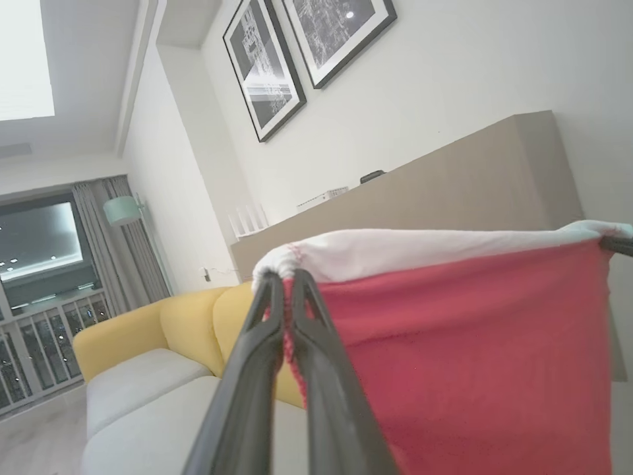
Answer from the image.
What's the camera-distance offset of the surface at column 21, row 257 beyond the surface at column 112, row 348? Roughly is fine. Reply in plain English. Around 0.7 m deeper.
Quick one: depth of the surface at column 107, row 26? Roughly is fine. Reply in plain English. That's 1.9 m.
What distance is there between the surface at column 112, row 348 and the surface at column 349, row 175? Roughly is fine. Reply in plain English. Best guess: 2.2 m.
